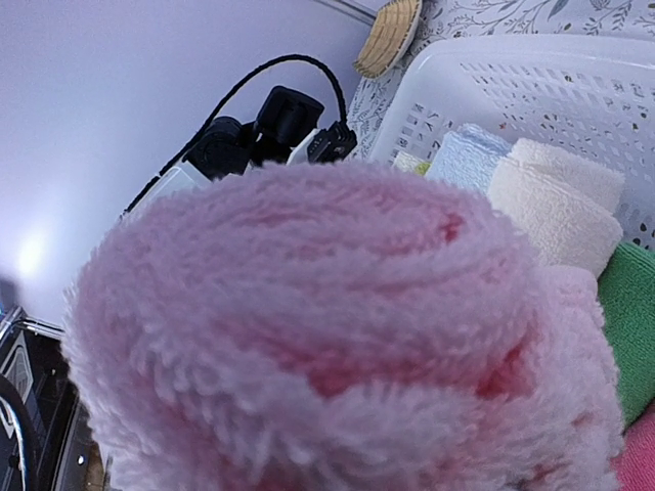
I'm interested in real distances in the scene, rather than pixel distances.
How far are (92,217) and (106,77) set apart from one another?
12.74 inches

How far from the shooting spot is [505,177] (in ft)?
0.41

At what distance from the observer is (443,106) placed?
25.5cm

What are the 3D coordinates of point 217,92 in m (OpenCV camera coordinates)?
(-0.236, -0.318, 0.665)

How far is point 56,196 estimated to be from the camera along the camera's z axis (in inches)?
25.26

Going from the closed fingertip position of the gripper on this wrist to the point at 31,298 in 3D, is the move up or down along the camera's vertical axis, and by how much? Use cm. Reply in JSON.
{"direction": "down", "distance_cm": 10.0}

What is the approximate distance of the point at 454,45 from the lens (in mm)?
204

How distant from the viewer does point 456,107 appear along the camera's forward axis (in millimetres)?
254

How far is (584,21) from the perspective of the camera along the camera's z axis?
20.1 centimetres

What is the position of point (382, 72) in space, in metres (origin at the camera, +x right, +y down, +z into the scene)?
(0.081, -0.260, 0.484)

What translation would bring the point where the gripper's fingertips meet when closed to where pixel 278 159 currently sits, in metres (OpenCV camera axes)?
(-0.066, -0.160, 0.341)

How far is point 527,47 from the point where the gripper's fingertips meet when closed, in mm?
190

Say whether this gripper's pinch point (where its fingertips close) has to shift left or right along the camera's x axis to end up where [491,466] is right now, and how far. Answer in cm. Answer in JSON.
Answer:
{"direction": "right", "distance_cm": 2.7}

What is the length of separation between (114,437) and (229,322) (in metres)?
0.03

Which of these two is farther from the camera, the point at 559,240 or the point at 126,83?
the point at 126,83

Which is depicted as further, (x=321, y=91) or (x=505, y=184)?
(x=321, y=91)

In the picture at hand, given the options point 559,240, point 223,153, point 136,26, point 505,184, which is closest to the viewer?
point 559,240

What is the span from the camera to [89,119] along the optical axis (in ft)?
1.97

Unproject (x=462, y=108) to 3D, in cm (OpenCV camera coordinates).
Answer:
(10.7, -10.8, 25.4)

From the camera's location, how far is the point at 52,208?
2.125ft

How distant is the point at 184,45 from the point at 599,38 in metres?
0.73

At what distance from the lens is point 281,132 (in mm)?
421

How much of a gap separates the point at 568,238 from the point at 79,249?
0.93 meters

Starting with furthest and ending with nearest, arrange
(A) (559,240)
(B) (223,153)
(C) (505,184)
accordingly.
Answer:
(B) (223,153) > (C) (505,184) > (A) (559,240)

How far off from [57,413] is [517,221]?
4.36 metres

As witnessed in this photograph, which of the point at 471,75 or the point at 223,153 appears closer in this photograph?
the point at 471,75

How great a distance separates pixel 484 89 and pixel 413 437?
0.25m
